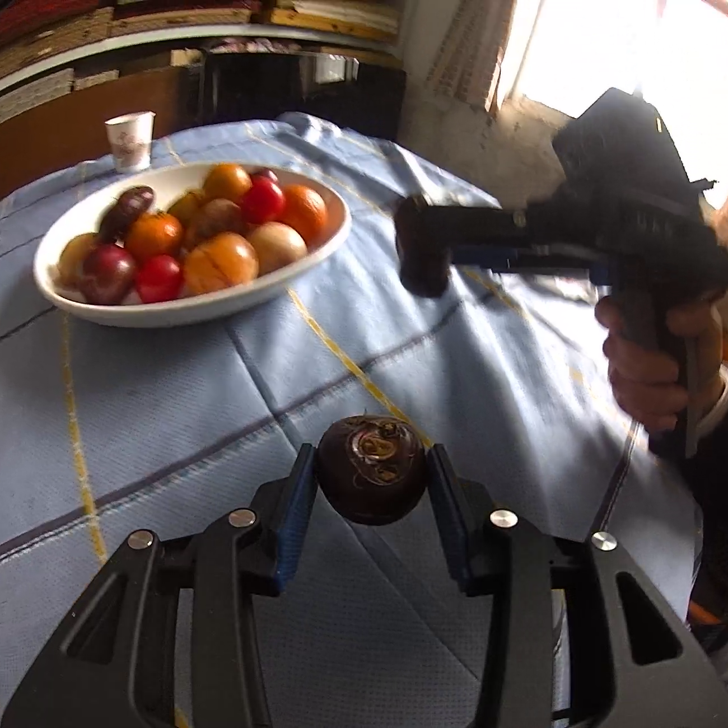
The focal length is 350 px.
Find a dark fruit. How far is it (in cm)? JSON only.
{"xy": [371, 461], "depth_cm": 10.7}
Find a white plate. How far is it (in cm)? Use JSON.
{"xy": [169, 183], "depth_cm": 27.4}
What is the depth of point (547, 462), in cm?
17.2
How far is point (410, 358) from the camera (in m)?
0.210
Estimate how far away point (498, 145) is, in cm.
122.0
